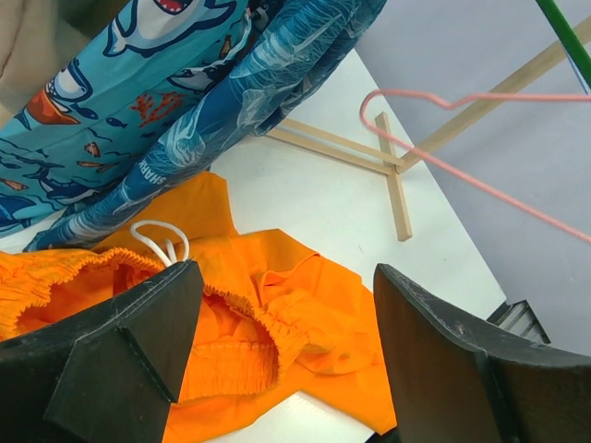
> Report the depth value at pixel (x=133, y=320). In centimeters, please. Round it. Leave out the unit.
9
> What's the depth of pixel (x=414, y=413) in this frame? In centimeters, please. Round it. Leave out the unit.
10
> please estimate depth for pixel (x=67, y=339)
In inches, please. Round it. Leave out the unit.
3
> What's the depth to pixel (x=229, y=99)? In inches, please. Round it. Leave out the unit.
9
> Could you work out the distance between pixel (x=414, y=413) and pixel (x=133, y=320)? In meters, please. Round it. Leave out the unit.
0.07
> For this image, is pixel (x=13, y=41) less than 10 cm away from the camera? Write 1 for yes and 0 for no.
0
